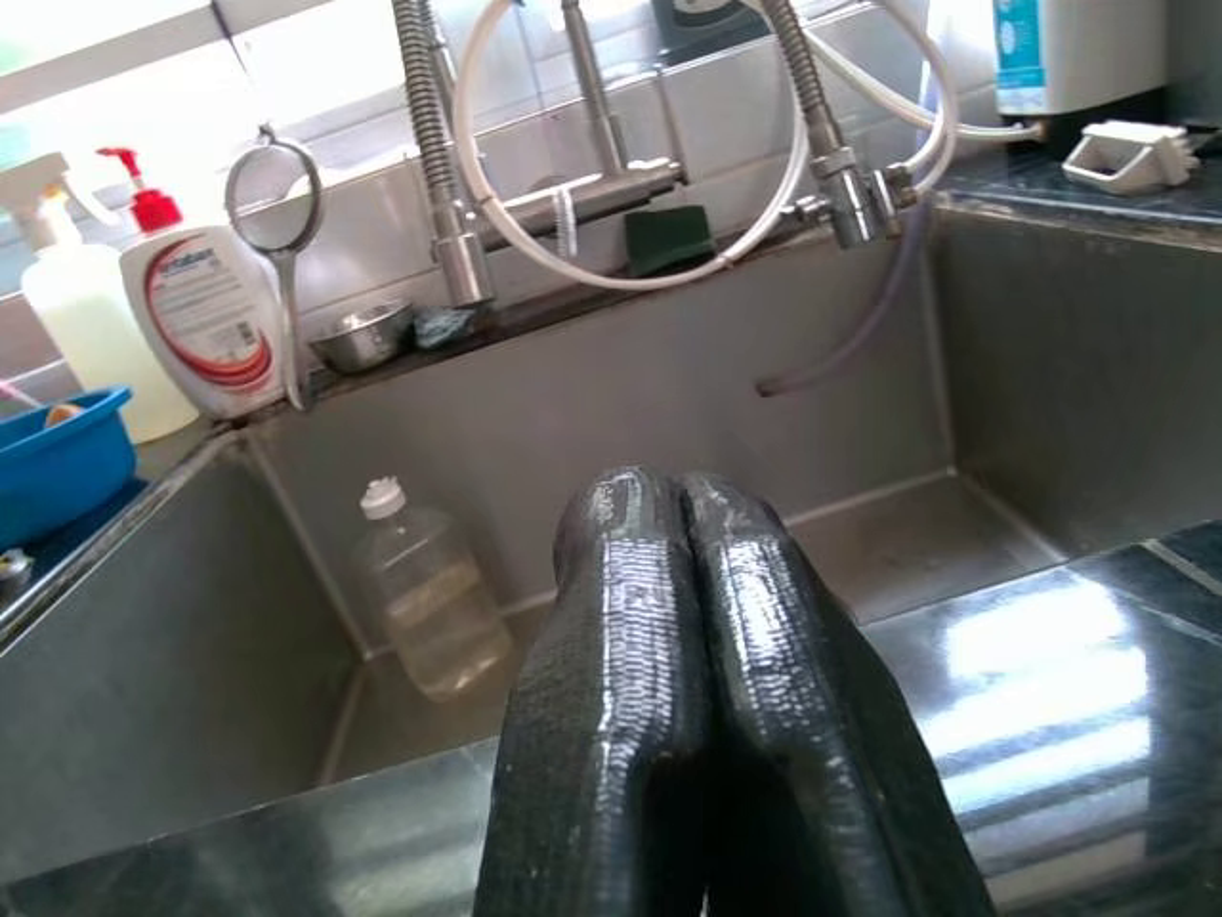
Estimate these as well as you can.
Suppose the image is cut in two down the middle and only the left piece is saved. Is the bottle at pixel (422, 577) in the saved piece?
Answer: yes
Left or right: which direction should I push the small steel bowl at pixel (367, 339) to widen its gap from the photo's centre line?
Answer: left
